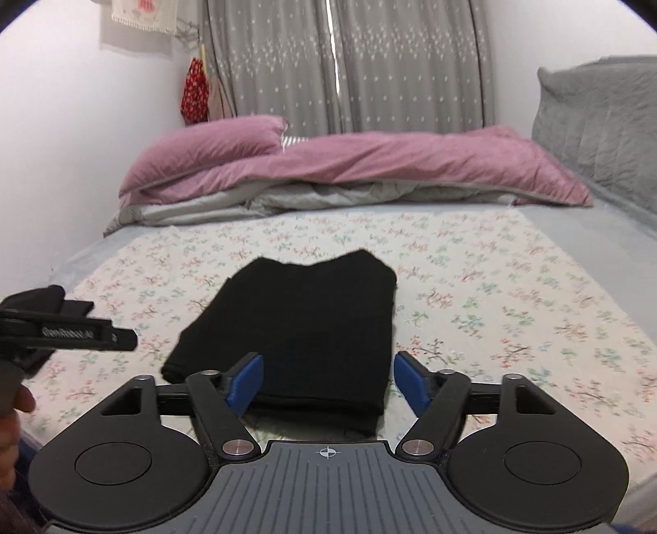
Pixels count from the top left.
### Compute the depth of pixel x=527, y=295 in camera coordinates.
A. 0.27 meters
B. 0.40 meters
B.

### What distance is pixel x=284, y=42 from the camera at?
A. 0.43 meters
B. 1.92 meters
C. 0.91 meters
B.

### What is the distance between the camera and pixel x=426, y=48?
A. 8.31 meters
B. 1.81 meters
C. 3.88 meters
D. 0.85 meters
B.

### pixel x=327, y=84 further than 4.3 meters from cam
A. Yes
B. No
B.

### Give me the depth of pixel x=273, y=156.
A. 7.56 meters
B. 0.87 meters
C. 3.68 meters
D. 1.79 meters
B.

